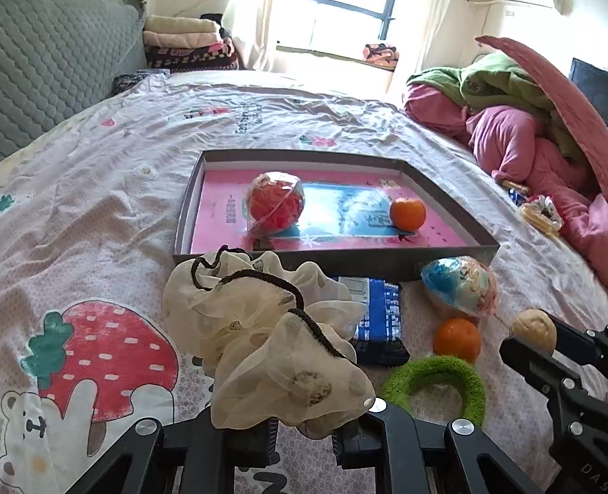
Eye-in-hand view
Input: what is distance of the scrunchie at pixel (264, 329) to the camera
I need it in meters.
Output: Roughly 0.075 meters from the viewpoint.
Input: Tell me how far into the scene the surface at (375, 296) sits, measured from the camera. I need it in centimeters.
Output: About 18.5 centimeters.
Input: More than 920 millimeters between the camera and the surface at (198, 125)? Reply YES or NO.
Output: NO
